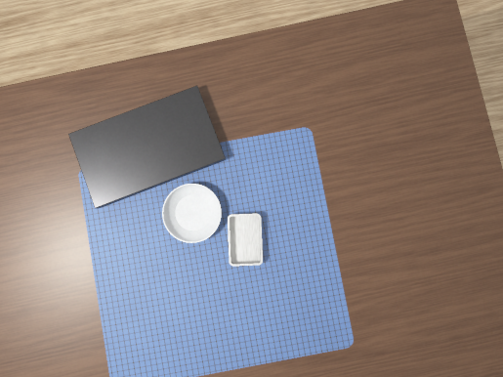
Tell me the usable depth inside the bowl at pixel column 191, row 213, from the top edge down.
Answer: 2.2 cm
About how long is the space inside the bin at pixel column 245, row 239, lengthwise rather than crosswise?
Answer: 7.0 cm
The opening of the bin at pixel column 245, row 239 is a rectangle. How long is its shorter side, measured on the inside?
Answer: 4.4 cm
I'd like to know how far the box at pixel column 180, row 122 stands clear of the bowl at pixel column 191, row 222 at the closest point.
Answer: 1.4 cm
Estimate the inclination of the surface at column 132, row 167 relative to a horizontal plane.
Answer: 0 degrees
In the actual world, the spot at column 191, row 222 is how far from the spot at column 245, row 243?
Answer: 8.8 cm
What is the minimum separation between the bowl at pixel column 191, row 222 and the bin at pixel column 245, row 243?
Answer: 1.0 cm
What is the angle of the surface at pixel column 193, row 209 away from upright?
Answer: 90 degrees
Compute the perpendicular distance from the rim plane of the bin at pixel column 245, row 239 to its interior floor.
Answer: 1.7 cm
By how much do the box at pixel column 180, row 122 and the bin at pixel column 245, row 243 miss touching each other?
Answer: 8.0 cm
